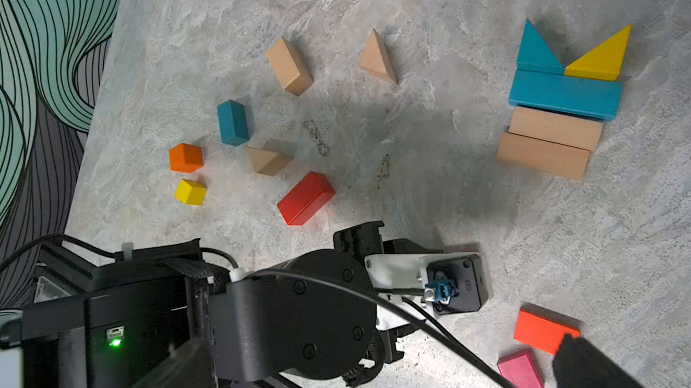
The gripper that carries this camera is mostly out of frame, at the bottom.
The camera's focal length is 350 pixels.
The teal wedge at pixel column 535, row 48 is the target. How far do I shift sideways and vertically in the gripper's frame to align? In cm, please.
Right by 14.1cm and up by 4.8cm
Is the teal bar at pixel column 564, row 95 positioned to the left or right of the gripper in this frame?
Right
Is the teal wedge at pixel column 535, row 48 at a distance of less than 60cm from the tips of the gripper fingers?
Yes
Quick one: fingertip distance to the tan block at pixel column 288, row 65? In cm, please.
Roughly 40.2cm
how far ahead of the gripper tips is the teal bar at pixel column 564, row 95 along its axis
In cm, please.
Roughly 26.2cm
